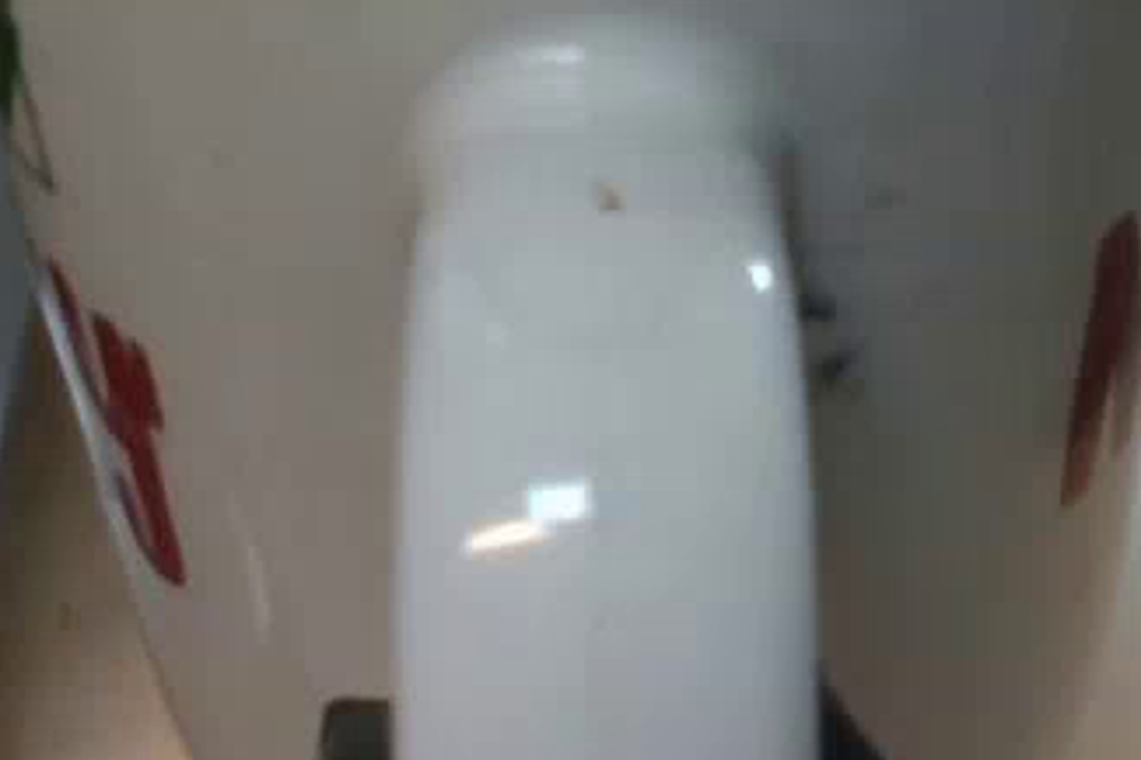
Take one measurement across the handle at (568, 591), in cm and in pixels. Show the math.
Real size ≈ 1.7 cm
Opposite edges: (393, 591), (813, 591)
Size in the image = 813 − 393 = 420 px
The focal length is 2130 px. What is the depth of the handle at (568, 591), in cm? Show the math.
Distance from the camera = focal length × real size / size in the image = 2130 × 1.7 / 420 = 8.6 cm
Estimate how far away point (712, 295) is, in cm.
9.3
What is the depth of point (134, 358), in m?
0.133
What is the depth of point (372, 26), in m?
0.105
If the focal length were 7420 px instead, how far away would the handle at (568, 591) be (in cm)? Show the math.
Distance from the camera = focal length × real size / size in the image = 7420 × 1.7 / 420 = 30.0 cm
